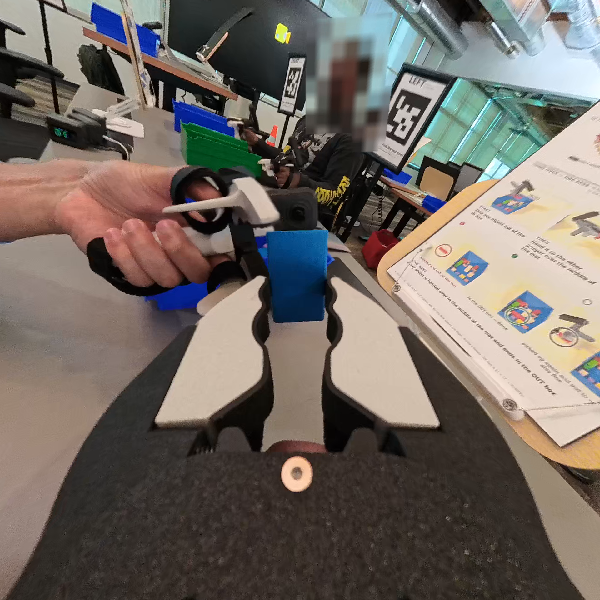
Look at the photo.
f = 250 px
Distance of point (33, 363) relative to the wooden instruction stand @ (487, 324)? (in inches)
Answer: 20.0
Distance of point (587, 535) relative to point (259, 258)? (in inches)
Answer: 22.1
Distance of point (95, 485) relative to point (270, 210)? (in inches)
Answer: 4.9
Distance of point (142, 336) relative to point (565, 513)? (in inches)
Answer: 24.5
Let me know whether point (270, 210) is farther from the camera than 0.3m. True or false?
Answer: false
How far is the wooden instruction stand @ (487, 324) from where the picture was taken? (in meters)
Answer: 0.318
